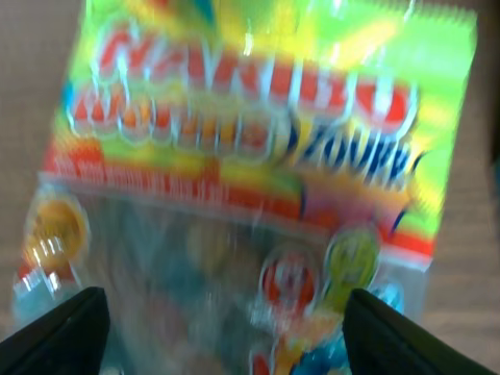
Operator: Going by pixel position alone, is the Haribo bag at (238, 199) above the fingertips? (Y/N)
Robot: Y.
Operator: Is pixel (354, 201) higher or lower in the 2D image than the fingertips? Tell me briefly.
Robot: In the 2D image, pixel (354, 201) appears higher than the fingertips.
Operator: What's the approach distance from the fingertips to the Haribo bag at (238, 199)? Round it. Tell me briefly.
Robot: That'd be 2 centimetres.
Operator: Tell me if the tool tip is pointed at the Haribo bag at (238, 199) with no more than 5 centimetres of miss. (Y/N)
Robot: Y
